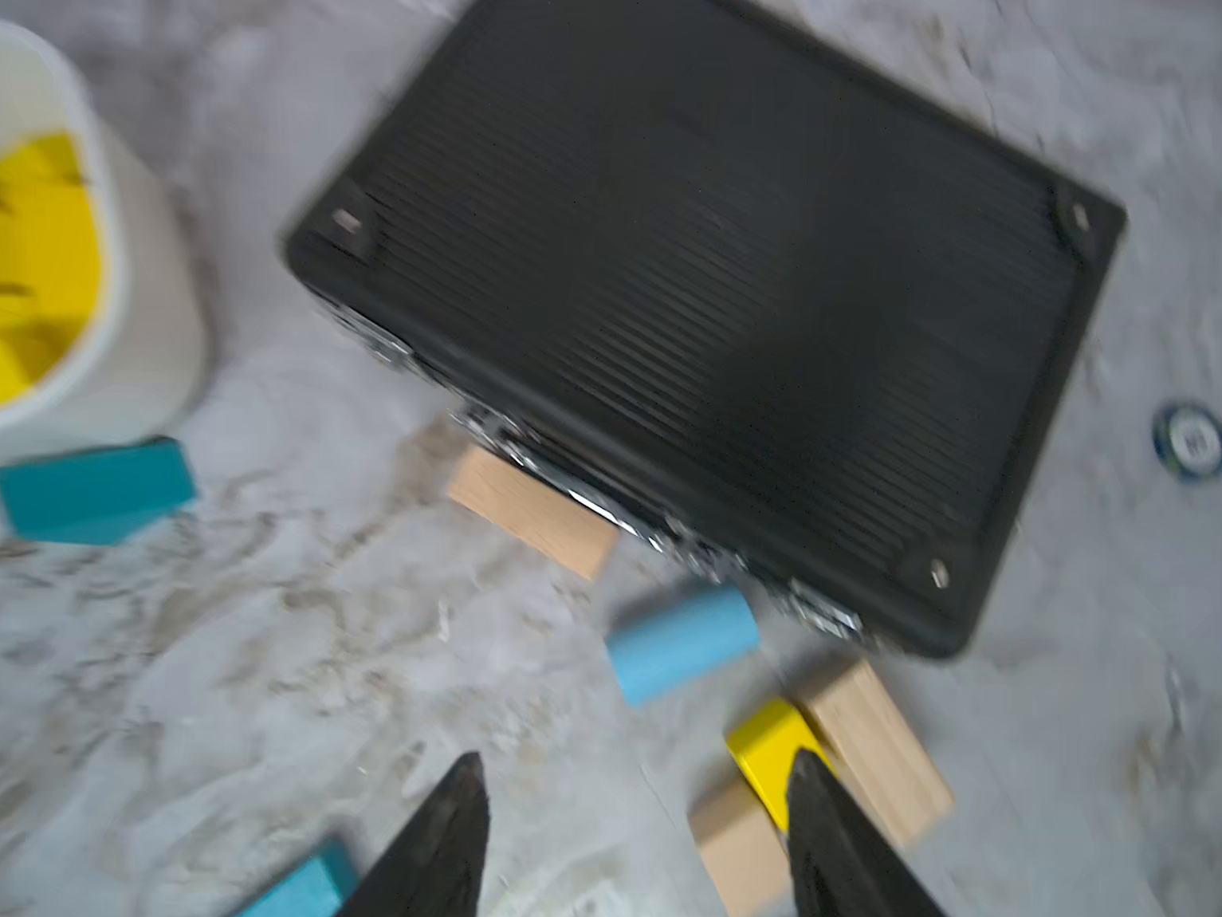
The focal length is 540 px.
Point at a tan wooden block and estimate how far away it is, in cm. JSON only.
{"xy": [493, 486], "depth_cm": 23.6}
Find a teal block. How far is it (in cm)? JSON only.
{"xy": [88, 496], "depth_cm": 21.5}
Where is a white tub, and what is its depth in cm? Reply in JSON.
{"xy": [14, 71], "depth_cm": 22.1}
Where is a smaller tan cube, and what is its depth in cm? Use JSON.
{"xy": [737, 839], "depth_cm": 20.2}
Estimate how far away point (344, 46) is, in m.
0.290
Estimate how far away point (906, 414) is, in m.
0.205
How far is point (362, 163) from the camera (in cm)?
21.0
